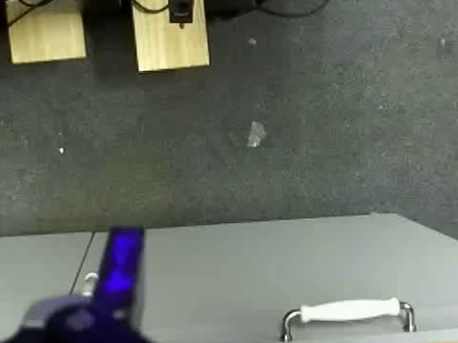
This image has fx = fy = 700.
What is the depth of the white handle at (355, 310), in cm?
70.7
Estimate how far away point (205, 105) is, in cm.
161.7
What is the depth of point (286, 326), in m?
0.695
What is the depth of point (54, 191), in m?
1.627
